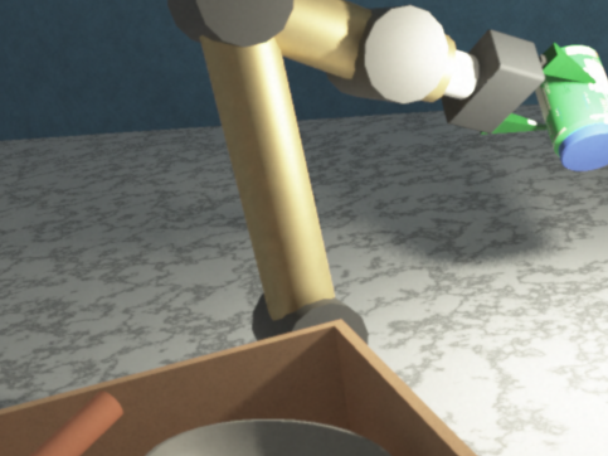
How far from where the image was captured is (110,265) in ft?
5.456

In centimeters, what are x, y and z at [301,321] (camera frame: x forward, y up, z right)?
(87.6, -9.7, -0.3)

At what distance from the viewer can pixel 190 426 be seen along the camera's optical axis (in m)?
0.759

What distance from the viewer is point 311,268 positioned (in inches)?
34.92

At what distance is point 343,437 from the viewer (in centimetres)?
63.3

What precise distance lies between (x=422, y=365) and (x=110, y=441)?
44.0 cm

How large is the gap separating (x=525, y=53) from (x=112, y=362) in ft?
2.290

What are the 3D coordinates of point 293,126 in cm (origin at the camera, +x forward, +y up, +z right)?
(85.7, 10.2, -1.0)

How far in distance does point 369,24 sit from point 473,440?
1.435ft

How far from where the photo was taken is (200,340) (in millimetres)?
1230

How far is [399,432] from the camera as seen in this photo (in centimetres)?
65.7

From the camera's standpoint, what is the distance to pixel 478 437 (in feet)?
2.858

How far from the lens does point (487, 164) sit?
1.977m

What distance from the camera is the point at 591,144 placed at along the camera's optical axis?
976 millimetres

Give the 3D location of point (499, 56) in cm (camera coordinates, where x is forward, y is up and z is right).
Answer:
(91.3, 18.5, 21.1)
